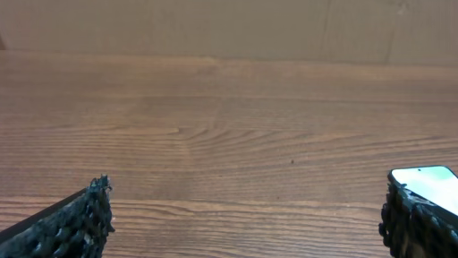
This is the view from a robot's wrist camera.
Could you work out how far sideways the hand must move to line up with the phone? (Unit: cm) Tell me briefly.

I'd say 20.1 centimetres to the right.

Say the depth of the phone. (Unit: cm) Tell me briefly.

Maybe 32.2 centimetres.

